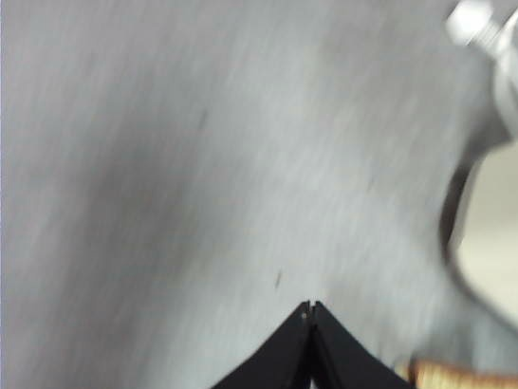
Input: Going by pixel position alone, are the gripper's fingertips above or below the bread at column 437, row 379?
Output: above
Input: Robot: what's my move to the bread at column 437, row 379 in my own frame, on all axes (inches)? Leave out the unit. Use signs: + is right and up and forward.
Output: [3.7, -5.8, 5.8]
